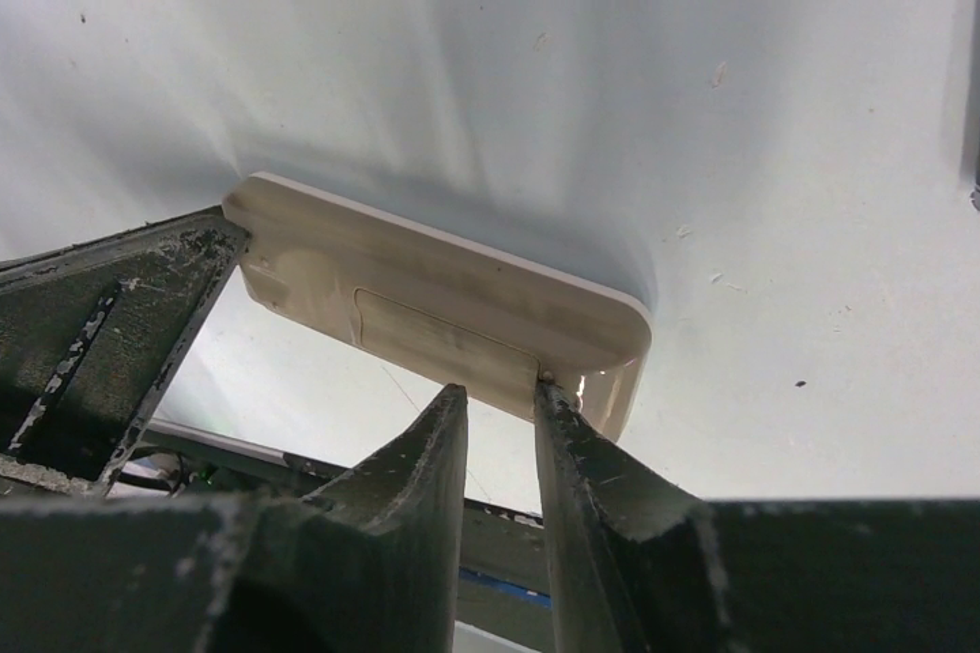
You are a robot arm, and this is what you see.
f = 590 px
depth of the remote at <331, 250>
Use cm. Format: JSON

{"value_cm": 16.1}

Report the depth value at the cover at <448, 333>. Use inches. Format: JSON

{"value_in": 6.0}

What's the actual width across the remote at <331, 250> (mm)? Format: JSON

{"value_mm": 41}

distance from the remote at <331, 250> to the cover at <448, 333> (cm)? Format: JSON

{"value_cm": 4.1}

